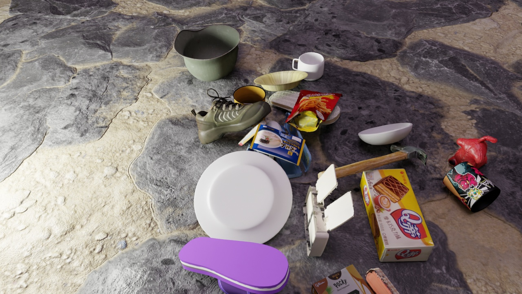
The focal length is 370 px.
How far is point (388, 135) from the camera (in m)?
1.05
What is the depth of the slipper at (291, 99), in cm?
119.7
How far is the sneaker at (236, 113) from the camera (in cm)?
107.7
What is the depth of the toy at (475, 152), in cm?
99.9
